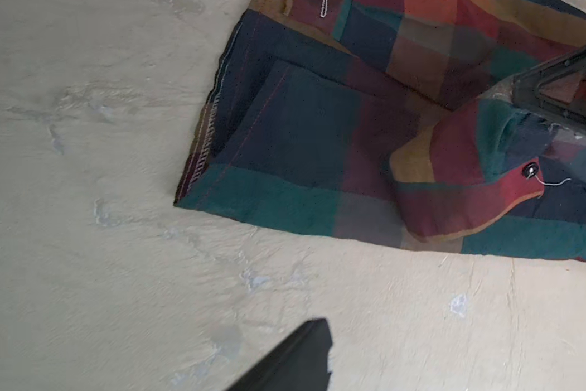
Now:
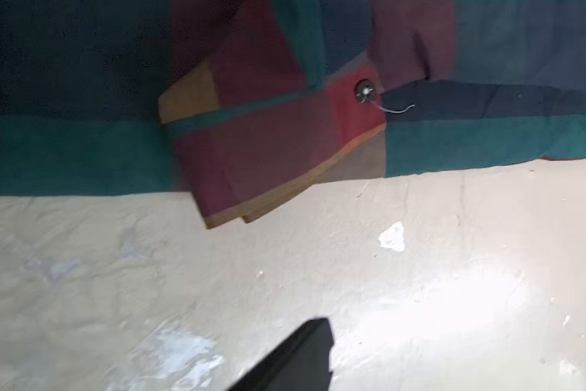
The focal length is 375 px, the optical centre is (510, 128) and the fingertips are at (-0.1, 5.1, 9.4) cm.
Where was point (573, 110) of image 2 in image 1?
out of view
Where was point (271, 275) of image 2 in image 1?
[374, 316]
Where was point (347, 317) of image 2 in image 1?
[419, 365]
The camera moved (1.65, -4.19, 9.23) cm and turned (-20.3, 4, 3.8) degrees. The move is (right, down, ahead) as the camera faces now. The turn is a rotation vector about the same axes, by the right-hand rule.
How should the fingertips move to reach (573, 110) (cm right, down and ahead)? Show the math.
Match in image 1: out of view, so can't triangulate
Estimated depth ≈ 30.5 cm
Right of the camera = (x - centre x) · depth / focal length = (573 - 510) · 30.5 / 375 = 5.1 cm
Down from the camera = (y - centre y) · depth / focal length = (110 - 128) · 30.5 / 375 = -1.5 cm
Offset = (right, down, depth) - fingertips = (5.1, -1.5, 30.5) - (-0.1, 5.1, 9.4) = (5.2, -6.6, 21.1) cm
Is that point where the fingertips would close? no
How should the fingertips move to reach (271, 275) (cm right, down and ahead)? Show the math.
Match in image 1: (374, 316)
Lens distortion: small
Without the rotation = (374, 316) rotated by (20.3, -4, -3.8) degrees = (367, 181)
Shift in x = 367 - 271 = 96 px
Pixels from centre = 367 - 510 = -143 px
Depth = (focal length · move right - pixels from centre · move ahead) / shift = (375 · 1.65 - (-143) · 9.23) / 96 = (618.75 - (-1319.89)) / 96 = 1938.64 / 96 = 20.2 cm
Right of the camera ≈ -12.8 cm
Down from the camera ≈ 7.4 cm
Offset = (right, down, depth) - fingertips = (-12.8, 7.4, 20.2) - (-0.1, 5.1, 9.4) = (-12.7, 2.3, 10.8) cm
Is that point where the fingertips would close? no
